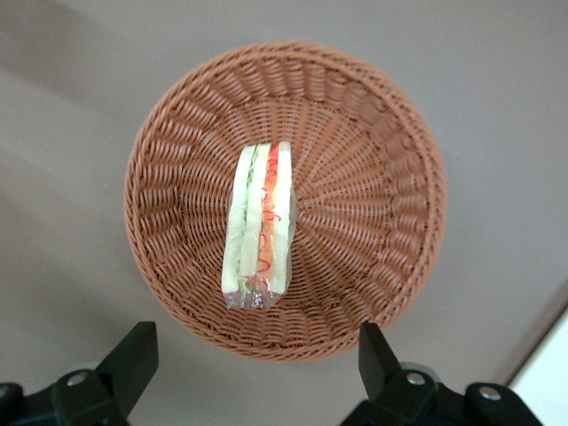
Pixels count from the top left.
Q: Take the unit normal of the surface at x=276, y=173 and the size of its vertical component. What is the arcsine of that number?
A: 54 degrees
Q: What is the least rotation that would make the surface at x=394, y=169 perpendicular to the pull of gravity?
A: 65 degrees
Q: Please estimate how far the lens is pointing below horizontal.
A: 82 degrees
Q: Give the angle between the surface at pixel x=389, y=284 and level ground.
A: 64 degrees
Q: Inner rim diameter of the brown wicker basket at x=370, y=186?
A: 27.5cm
